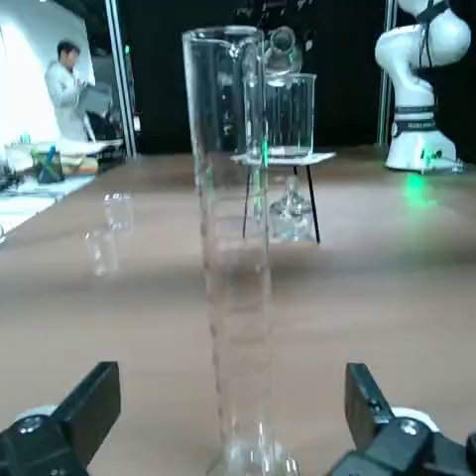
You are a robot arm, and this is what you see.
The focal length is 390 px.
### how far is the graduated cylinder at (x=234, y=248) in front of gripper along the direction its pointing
1.5 centimeters

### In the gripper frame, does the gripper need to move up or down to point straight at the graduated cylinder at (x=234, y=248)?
up

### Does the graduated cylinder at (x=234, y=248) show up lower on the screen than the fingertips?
no

